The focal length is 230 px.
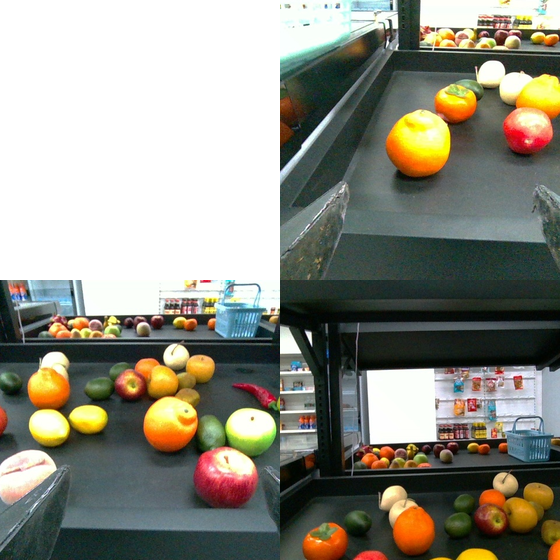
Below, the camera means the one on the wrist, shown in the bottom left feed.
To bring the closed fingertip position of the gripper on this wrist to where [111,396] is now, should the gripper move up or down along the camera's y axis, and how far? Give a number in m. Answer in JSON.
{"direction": "up", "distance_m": 0.087}

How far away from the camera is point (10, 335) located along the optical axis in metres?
0.964

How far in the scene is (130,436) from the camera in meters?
0.475

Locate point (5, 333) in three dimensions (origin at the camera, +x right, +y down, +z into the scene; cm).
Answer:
(-55.2, -35.6, 96.1)

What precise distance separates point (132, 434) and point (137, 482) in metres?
0.133

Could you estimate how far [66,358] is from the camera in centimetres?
77.1

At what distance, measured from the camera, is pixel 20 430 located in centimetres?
49.4

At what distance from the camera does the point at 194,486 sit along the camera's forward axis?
1.148 ft

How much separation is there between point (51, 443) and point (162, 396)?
29.9 cm

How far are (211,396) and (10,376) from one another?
0.563 metres

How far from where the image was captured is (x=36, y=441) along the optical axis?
1.508 feet

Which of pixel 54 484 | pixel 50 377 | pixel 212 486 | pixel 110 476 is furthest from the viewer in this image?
pixel 50 377

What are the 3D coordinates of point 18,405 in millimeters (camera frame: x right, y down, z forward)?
(-314, -37, 602)

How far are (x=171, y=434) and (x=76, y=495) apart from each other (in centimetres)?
17.8

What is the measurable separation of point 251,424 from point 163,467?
166mm

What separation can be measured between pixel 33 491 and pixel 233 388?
0.687 m

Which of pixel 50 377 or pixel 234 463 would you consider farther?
pixel 50 377

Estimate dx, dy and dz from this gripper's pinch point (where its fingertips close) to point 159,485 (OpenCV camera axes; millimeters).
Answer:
(21, 78, 260)

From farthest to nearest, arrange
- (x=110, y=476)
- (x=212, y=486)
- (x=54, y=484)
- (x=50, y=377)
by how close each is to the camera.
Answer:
1. (x=50, y=377)
2. (x=110, y=476)
3. (x=212, y=486)
4. (x=54, y=484)

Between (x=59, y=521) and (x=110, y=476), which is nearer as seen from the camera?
(x=59, y=521)

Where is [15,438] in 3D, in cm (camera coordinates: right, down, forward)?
(-25.1, 3.7, 47.0)

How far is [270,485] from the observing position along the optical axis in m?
0.091

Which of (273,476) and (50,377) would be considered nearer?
(273,476)

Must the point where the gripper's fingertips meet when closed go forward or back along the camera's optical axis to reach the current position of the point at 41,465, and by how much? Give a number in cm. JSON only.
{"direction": "forward", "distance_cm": 22.5}

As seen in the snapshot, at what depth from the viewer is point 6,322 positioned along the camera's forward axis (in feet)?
3.085

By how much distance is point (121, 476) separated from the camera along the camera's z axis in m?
0.380

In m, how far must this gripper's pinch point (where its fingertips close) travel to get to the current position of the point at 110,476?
0.296
